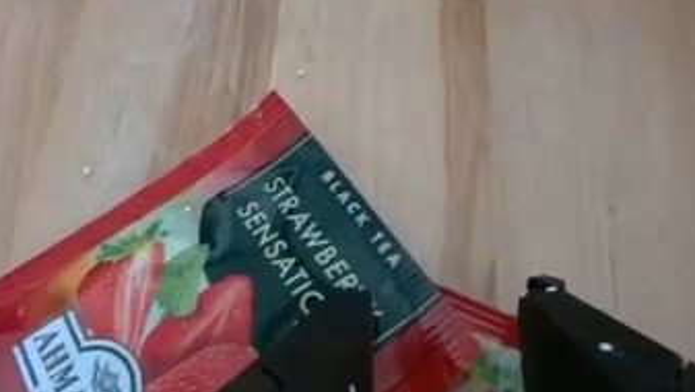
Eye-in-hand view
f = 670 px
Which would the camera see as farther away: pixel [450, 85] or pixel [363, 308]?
pixel [450, 85]
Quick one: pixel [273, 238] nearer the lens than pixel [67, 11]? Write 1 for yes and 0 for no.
1
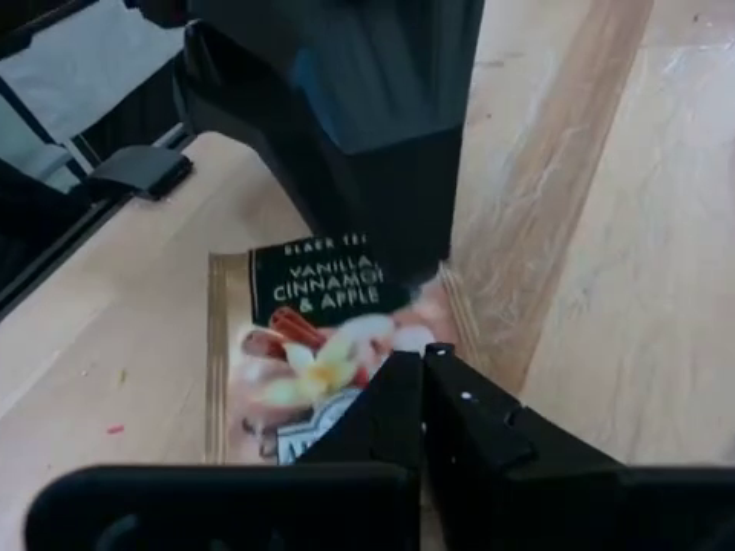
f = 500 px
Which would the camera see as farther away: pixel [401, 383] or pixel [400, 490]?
pixel [401, 383]
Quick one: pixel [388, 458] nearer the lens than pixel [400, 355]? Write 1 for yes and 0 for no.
1
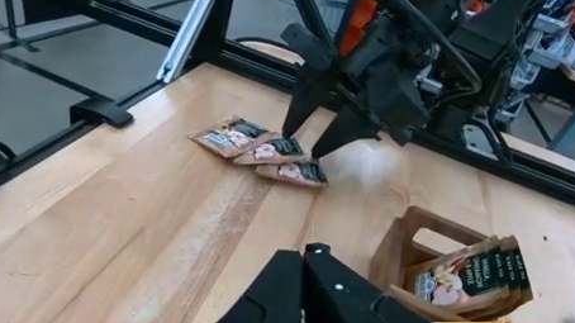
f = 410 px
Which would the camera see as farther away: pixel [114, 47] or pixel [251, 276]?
pixel [114, 47]
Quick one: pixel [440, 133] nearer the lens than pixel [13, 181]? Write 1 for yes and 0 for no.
0
